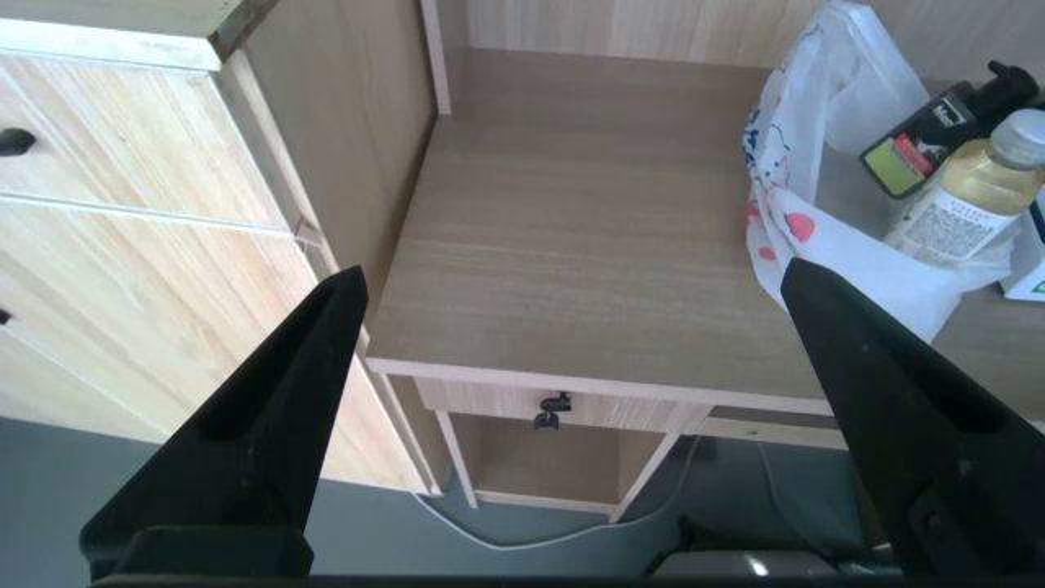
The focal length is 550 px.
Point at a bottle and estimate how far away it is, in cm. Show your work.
Location: (985, 185)
Edge pixels: (948, 158), (1008, 225)
Size in pixels = sqrt((1008 - 948)^2 + (225 - 158)^2) = 90 px
Actual size: about 6.4 cm
Depth = focal length * actual size / size in pixels = 550 * 6.4 / 90 = 39.1 cm
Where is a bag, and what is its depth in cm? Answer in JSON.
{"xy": [843, 90], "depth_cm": 57.5}
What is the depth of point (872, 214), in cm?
54.8
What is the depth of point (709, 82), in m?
0.676
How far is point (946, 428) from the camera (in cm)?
7.9
